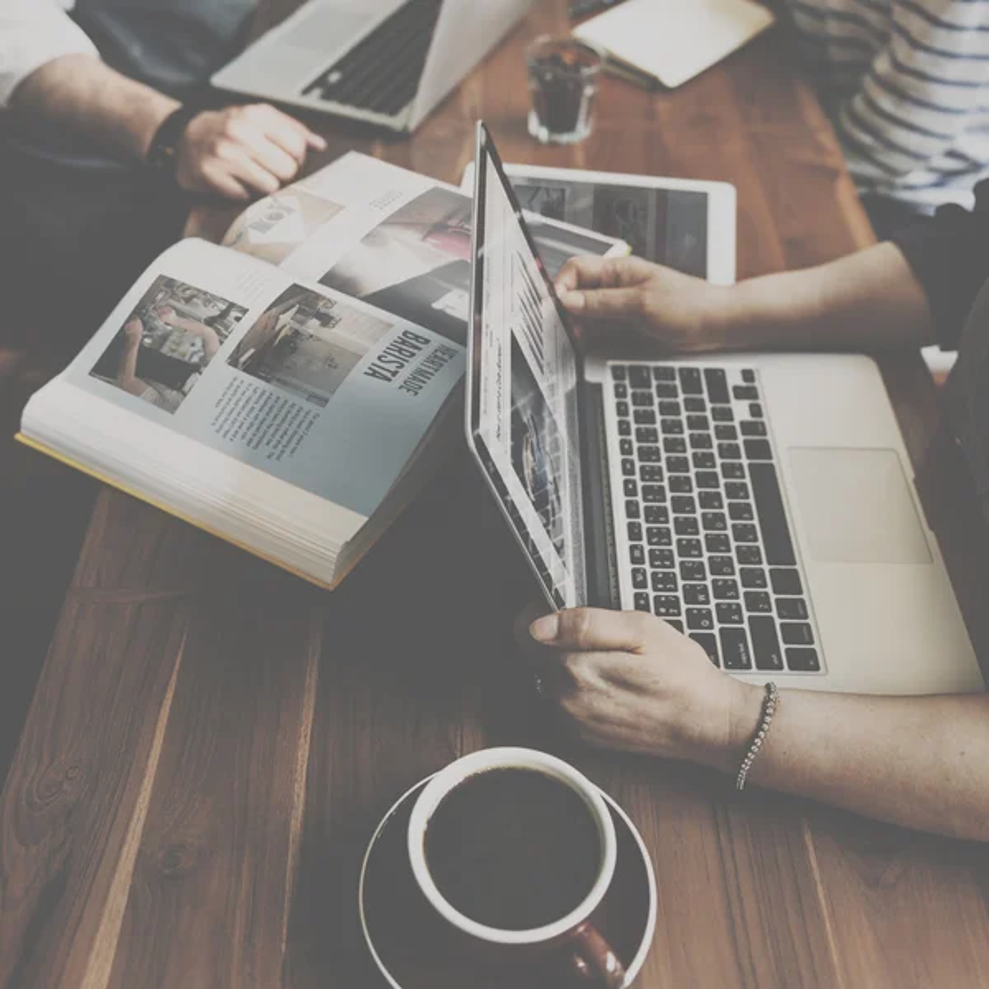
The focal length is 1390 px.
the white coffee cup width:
9.0 cm.
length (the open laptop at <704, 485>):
38.4 cm.
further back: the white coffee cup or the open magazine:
The open magazine.
